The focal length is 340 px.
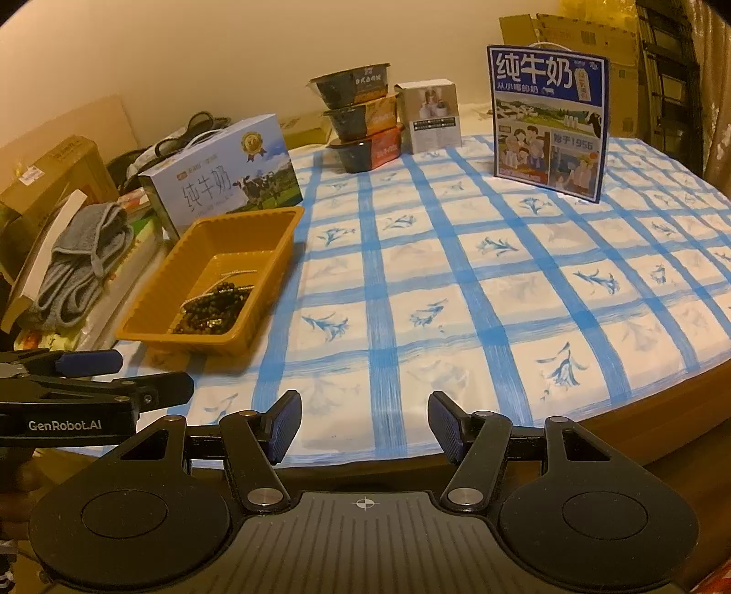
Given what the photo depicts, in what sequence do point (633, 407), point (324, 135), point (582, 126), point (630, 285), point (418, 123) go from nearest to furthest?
1. point (633, 407)
2. point (630, 285)
3. point (582, 126)
4. point (418, 123)
5. point (324, 135)

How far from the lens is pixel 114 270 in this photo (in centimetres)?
47.1

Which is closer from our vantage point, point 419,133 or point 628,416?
point 628,416

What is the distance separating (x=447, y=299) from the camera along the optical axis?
39.4 cm

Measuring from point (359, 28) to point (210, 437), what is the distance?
57.89 inches

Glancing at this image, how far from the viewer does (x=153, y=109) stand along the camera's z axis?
1113 mm

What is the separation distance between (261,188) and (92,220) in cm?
33.3

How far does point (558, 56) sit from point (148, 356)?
31.71 inches

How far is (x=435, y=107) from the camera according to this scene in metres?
0.719

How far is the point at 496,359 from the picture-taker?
31.7 centimetres

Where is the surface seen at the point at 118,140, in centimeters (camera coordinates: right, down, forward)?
(-108.7, -77.6, 106.0)

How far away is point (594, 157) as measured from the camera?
45.5 cm

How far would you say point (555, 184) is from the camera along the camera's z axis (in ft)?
1.798

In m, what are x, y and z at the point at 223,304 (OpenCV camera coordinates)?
(-0.181, -0.015, 0.411)

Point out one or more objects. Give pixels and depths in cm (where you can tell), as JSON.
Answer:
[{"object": "blue milk carton box", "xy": [224, 178], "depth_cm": 54.7}, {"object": "orange plastic tray", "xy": [274, 233]}]

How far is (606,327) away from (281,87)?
4.603ft

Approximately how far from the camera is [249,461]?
0.068 m

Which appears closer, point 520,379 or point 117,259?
point 520,379
